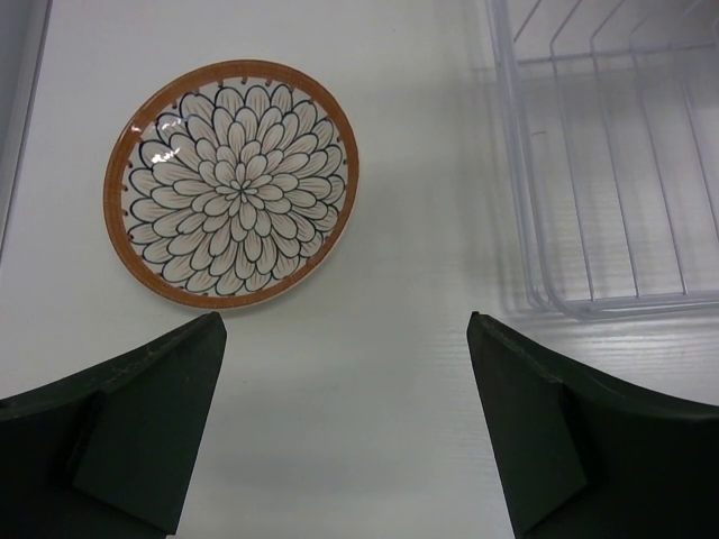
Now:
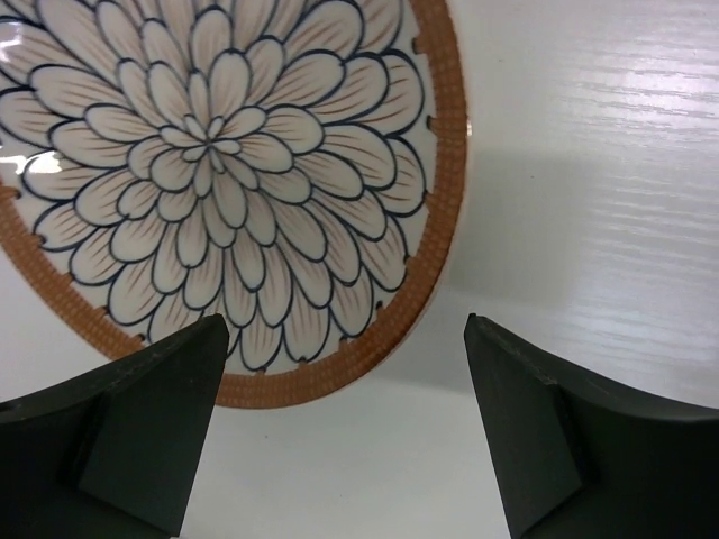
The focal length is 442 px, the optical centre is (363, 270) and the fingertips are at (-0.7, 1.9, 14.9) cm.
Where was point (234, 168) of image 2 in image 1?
[252, 200]
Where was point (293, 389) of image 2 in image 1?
[277, 288]
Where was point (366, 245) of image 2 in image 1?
[317, 222]
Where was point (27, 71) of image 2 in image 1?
[153, 163]
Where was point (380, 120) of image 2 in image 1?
[324, 172]
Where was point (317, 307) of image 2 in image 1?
[291, 257]
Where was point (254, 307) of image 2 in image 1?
[254, 269]
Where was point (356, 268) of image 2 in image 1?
[313, 233]
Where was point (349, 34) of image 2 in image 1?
[312, 145]
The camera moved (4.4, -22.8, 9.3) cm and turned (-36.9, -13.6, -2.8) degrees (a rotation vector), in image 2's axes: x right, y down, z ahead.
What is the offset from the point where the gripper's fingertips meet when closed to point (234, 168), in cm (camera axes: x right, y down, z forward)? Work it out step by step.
Same point in image 1: (252, 200)
Lens distortion: small
Corrected for the turn = (252, 200) rotated by (36.9, 13.6, 2.8) degrees = (354, -181)
Shift in y = -181 - 168 = -349 px
Pixels from centre = -181 - 270 = -451 px
Depth = (focal length · move down - pixels from centre · move ahead) / shift = (442 · (-22.8) - (-451) · 9.3) / (-349) = (-10077.6 - (-4194.3)) / (-349) = -5883.3 / (-349) = 16.9 cm
Right of the camera = (x - centre x) · depth / focal length = (234 - 363) · 16.9 / 442 = -4.9 cm
Down from the camera = (y - centre y) · depth / focal length = (168 - 270) · 16.9 / 442 = -3.9 cm
Offset = (right, down, depth) - fingertips = (-4.9, -3.9, 16.9) - (-0.7, 1.9, 14.9) = (-4.2, -5.8, 2.0) cm
Would the fingertips close on that exact spot? no
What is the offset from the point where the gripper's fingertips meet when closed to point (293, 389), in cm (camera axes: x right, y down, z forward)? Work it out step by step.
Same point in image 1: (277, 288)
Lens distortion: small
Corrected for the turn = (277, 288) rotated by (36.9, 13.6, 2.8) degrees = (387, -36)
Shift in y = -36 - 389 = -425 px
Pixels from centre = -36 - 270 = -306 px
Depth = (focal length · move down - pixels from centre · move ahead) / shift = (442 · (-22.8) - (-306) · 9.3) / (-425) = (-10077.6 - (-2845.8)) / (-425) = -7231.8 / (-425) = 17.0 cm
Right of the camera = (x - centre x) · depth / focal length = (293 - 363) · 17.0 / 442 = -2.7 cm
Down from the camera = (y - centre y) · depth / focal length = (389 - 270) · 17.0 / 442 = 4.6 cm
Offset = (right, down, depth) - fingertips = (-2.7, 4.6, 17.0) - (-0.7, 1.9, 14.9) = (-2.0, 2.7, 2.1) cm
Would the fingertips close on that exact spot? no
